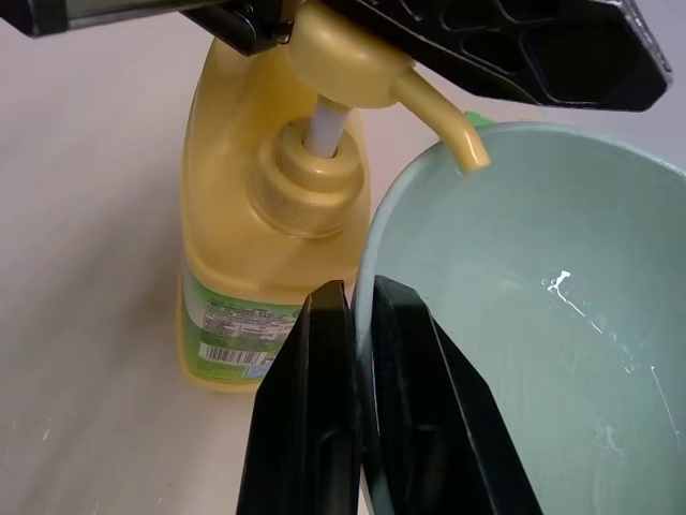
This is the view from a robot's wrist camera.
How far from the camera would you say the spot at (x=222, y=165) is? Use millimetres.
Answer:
124
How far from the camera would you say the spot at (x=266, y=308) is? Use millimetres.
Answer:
133
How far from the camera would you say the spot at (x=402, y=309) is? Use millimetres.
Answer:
74
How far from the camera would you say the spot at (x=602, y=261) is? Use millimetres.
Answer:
132
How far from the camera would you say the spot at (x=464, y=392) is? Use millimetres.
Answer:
64
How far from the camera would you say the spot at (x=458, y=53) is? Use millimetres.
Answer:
70
